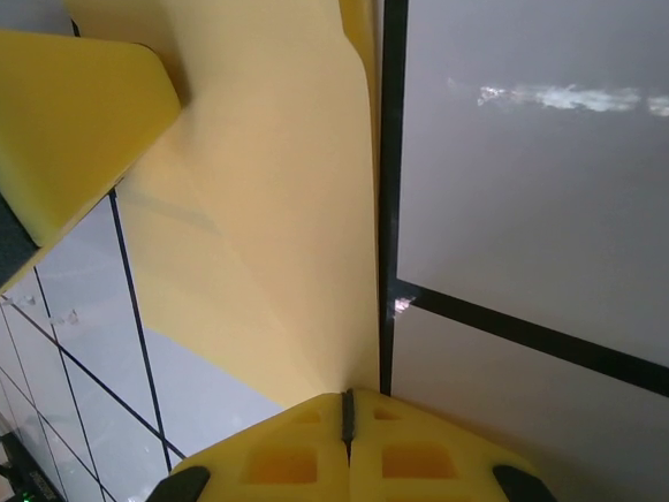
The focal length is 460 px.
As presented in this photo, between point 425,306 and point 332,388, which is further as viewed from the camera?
point 332,388

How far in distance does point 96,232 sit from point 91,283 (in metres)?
0.029

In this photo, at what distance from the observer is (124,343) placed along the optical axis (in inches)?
6.77

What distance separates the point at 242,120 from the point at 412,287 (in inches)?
1.82

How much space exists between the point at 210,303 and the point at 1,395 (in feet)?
1.436

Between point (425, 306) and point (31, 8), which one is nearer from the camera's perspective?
point (425, 306)

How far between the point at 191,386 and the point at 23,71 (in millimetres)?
103

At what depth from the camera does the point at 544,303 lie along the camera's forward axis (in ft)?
0.204

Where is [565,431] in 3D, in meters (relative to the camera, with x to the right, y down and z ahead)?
(0.034, 0.026, 0.066)

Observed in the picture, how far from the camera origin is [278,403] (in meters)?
0.115

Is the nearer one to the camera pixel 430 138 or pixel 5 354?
pixel 430 138

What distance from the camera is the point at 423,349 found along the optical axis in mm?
78

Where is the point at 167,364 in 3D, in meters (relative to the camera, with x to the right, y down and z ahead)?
(-0.056, 0.038, 0.152)

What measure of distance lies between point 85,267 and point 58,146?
0.112 meters

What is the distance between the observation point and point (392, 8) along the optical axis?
63 mm

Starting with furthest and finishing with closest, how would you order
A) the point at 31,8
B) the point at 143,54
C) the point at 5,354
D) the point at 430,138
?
the point at 5,354, the point at 31,8, the point at 143,54, the point at 430,138

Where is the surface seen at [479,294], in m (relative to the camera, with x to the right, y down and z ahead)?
(0.022, 0.006, 0.068)

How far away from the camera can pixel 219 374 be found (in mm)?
131

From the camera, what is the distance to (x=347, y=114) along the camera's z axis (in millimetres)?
73

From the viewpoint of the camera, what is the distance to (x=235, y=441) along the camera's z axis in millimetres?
70

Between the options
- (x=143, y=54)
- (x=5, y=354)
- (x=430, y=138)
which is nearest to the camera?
(x=430, y=138)

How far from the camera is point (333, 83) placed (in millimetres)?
72

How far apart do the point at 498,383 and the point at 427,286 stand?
19mm
